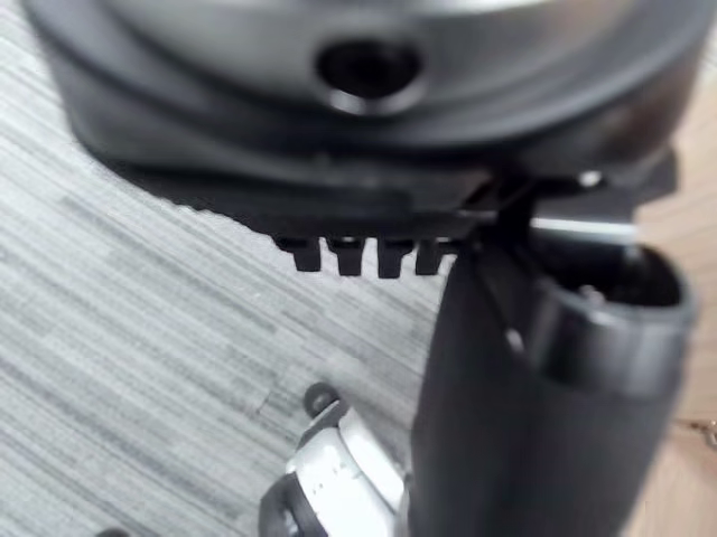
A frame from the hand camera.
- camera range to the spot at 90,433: 0.483 metres.
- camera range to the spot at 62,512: 0.451 metres.
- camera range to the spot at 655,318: 0.041 metres.
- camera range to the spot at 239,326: 0.558 metres.
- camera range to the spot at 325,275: 0.605 metres.
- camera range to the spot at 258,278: 0.585 metres.
